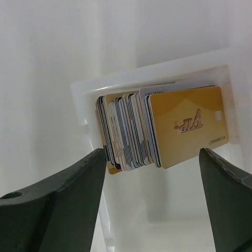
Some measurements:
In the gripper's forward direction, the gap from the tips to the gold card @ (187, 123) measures 37 mm.
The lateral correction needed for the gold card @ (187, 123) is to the right.
